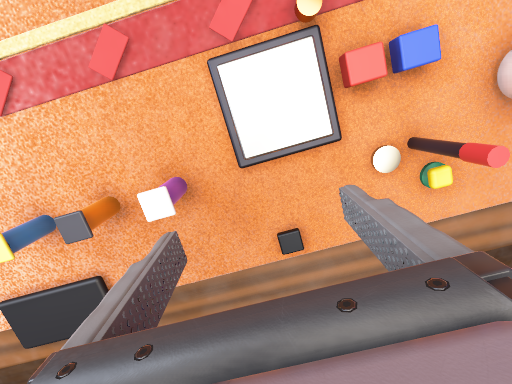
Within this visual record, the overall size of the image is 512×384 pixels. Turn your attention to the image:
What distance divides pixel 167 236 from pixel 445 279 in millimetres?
153

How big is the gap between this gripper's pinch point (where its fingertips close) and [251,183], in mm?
195

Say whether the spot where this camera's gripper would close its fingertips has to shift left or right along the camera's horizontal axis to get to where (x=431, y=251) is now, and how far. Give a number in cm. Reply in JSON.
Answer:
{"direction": "right", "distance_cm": 5.4}

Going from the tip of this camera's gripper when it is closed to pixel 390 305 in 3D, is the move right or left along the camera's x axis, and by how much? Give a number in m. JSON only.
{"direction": "right", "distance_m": 0.026}

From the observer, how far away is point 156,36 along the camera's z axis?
1.073 ft

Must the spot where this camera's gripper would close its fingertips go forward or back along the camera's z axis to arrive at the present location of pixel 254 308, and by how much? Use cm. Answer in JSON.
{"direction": "back", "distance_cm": 11.3}

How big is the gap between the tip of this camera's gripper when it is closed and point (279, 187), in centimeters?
19.7

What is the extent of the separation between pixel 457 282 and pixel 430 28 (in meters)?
0.345

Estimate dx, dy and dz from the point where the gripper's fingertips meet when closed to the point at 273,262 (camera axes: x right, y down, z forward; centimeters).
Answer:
(2.4, 8.5, 23.4)

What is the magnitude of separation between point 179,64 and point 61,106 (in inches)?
6.40

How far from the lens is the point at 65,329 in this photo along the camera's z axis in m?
0.423

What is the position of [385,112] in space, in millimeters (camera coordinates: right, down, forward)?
(166, -102, 350)

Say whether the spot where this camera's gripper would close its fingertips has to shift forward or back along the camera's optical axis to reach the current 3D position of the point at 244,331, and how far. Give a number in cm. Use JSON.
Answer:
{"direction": "back", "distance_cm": 12.0}

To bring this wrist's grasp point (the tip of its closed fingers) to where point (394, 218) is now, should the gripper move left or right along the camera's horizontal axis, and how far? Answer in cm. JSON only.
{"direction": "right", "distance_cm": 5.6}

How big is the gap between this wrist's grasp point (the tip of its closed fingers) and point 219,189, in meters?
0.203

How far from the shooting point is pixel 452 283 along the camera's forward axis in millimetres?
61

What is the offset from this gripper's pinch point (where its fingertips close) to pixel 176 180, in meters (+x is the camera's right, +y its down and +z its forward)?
(-0.106, -0.037, 0.171)

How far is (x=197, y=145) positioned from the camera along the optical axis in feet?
1.189

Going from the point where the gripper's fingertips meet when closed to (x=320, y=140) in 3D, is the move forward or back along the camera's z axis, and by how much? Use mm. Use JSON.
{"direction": "forward", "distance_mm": 166}

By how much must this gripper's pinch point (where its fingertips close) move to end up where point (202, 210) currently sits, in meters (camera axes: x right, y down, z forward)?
(-0.079, 0.004, 0.202)
